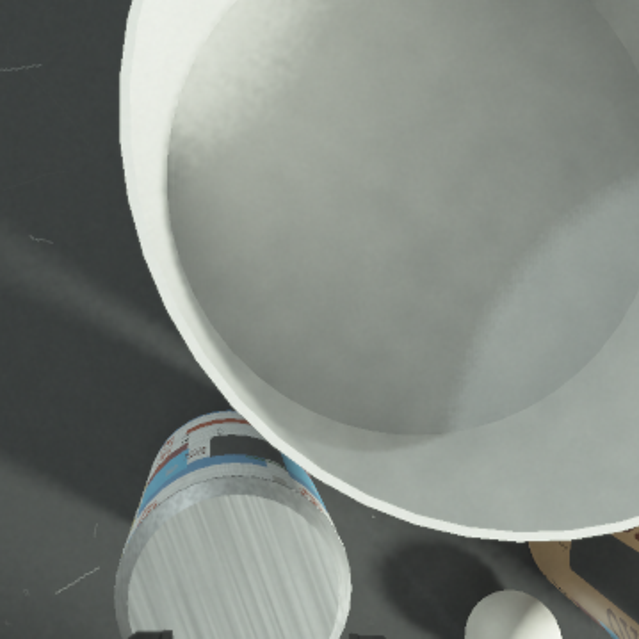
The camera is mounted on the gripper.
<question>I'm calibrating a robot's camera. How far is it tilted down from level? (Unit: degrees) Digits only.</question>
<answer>82</answer>
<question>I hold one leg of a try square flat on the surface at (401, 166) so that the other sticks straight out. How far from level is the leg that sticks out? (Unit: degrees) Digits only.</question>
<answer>90</answer>
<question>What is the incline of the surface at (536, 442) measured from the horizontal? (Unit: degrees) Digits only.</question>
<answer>89</answer>
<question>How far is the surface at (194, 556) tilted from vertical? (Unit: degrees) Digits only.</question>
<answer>90</answer>
